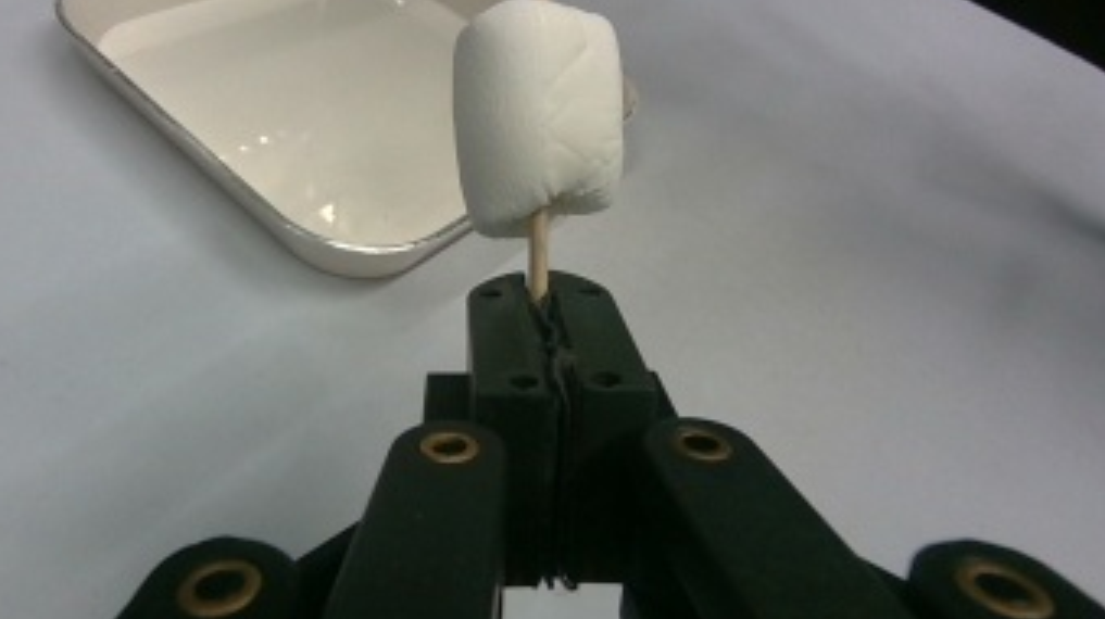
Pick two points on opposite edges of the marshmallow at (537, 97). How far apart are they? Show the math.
True size ≈ 2.8 cm
Edge pixels: (537, 1), (537, 206)
Apparent size = 206 - 1 = 205 px
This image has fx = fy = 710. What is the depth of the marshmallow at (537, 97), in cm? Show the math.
Distance = focal length * true size / apparent size = 710 * 2.8 / 205 = 9.7 cm
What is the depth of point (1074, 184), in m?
0.327
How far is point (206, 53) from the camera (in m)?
0.238
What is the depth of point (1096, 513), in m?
0.205
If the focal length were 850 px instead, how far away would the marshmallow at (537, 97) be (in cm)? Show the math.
Distance = focal length * true size / apparent size = 850 * 2.8 / 205 = 11.6 cm
